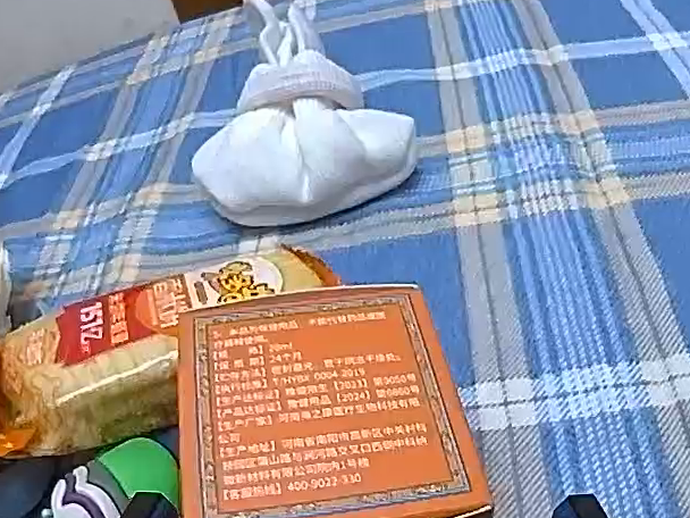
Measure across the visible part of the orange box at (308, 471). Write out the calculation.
Real size ≈ 4.3 cm
Opposite edges: (182, 490), (475, 447)
Size in the image = √((475 − 182)² + (490 − 447)²) = 296 px
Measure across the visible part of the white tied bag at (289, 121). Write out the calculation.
Real size ≈ 5.7 cm
Opposite edges: (210, 197), (344, 70)
Size in the image = √((344 − 210)² + (197 − 70)²) = 185 px
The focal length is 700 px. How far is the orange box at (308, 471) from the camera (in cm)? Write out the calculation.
Depth = focal length × real size ÷ size in the image = 700 × 4.3 ÷ 296 = 10.2 cm
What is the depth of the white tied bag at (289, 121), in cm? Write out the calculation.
Depth = focal length × real size ÷ size in the image = 700 × 5.7 ÷ 185 = 21.6 cm
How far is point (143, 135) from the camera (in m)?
0.280
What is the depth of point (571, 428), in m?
0.145
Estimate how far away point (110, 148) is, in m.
0.281
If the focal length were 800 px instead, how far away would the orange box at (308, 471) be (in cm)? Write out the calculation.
Depth = focal length × real size ÷ size in the image = 800 × 4.3 ÷ 296 = 11.6 cm
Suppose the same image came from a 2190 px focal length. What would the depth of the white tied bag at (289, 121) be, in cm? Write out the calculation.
Depth = focal length × real size ÷ size in the image = 2190 × 5.7 ÷ 185 = 67.5 cm
